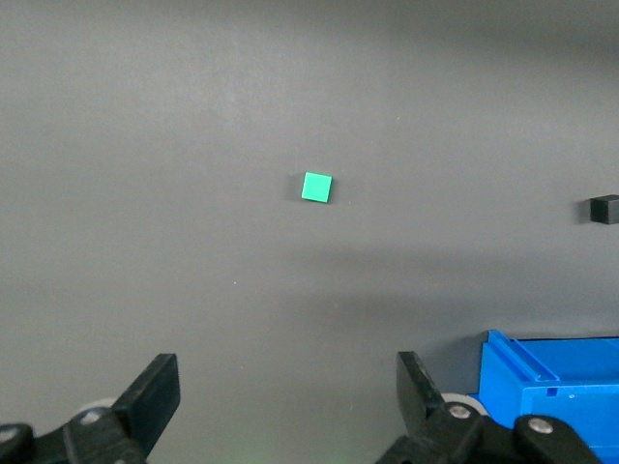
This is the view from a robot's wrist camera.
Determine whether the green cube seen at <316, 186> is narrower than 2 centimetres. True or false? false
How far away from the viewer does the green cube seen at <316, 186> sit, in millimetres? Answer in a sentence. The distance from the camera to the green cube seen at <316, 186> is 516 millimetres.
